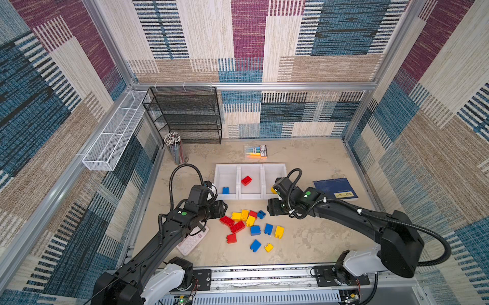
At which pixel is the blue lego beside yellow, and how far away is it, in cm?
(269, 227), 87.2 cm
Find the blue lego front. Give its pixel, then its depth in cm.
(255, 246), 82.3 cm
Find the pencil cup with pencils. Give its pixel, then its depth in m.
(173, 141), 0.977 m
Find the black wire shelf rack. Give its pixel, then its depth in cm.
(192, 113), 111.2 cm
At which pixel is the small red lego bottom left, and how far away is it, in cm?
(231, 238), 84.6 cm
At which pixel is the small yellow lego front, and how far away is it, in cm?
(269, 247), 81.4 cm
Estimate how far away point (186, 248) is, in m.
0.813
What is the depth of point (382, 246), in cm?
44.1
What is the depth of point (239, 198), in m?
0.937
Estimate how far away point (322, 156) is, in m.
1.144
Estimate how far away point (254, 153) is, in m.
1.132
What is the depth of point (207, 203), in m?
0.703
